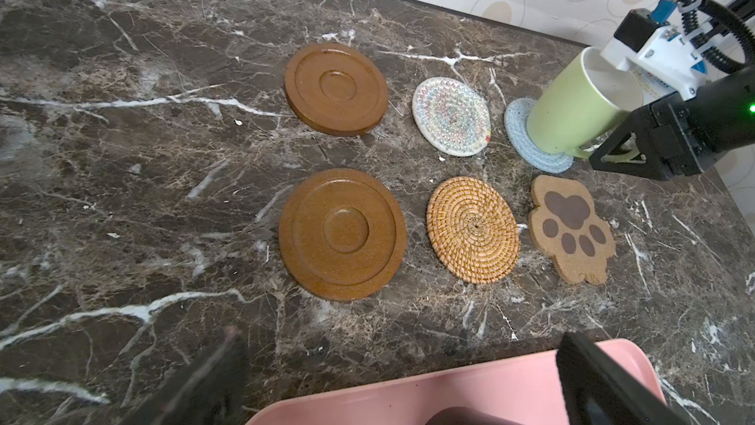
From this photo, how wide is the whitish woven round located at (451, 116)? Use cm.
roughly 10.5 centimeters
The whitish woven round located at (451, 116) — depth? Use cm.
Approximately 37.7 centimeters.
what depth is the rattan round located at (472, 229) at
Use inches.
About 12.7 inches from the camera.
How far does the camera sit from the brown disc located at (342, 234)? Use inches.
The brown disc located at (342, 234) sits about 10.9 inches away.
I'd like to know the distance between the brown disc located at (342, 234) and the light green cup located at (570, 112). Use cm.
It's about 27.0 centimeters.
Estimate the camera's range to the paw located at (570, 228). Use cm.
36.8 centimeters from the camera.
